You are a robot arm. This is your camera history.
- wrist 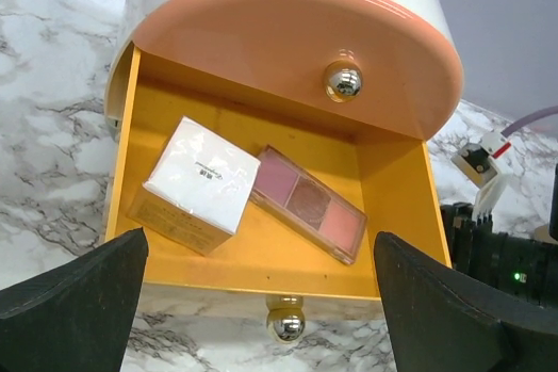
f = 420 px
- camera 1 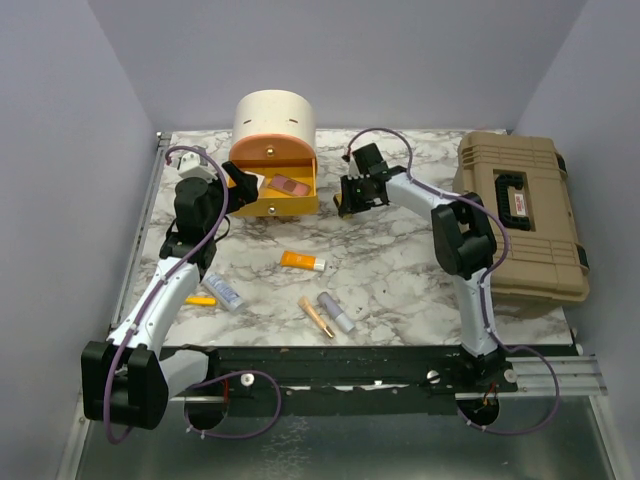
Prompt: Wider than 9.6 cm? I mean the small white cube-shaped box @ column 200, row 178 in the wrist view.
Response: No

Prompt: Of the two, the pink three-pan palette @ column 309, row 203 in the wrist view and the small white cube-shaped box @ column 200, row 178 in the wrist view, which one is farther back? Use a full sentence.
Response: Of the pink three-pan palette @ column 309, row 203 in the wrist view and the small white cube-shaped box @ column 200, row 178 in the wrist view, the one sitting further away is the pink three-pan palette.

